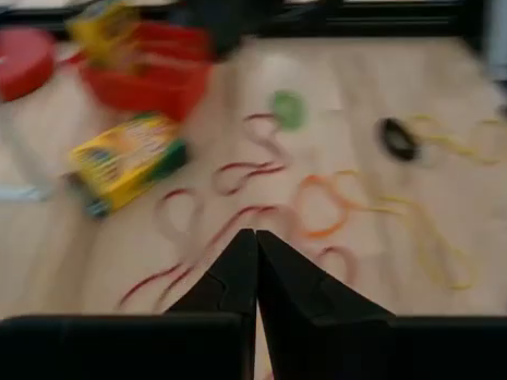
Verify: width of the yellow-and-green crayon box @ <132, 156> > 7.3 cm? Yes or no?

Yes.

